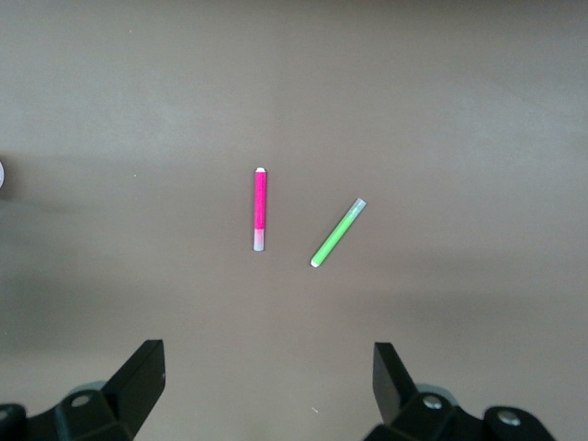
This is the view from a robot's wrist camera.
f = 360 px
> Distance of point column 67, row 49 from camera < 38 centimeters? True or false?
False
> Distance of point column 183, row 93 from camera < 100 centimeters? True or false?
True
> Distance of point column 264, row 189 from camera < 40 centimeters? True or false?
False
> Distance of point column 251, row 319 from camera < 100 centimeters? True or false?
True
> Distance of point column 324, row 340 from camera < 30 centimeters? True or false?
False
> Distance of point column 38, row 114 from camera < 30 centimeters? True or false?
False
